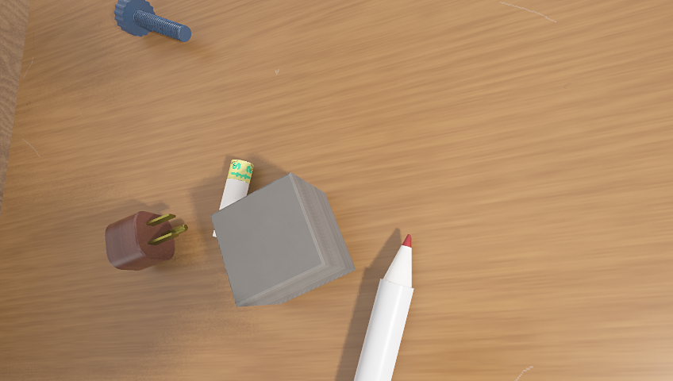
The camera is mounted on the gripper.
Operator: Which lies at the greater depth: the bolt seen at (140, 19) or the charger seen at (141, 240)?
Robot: the bolt
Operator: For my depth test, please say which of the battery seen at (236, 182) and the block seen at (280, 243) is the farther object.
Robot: the battery
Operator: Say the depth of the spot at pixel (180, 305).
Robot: 10.4 inches
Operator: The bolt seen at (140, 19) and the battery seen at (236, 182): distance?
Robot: 6.4 inches
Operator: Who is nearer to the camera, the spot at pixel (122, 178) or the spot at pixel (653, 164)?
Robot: the spot at pixel (653, 164)
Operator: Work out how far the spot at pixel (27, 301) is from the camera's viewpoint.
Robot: 12.2 inches
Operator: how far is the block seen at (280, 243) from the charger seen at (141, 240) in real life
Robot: 4.2 inches
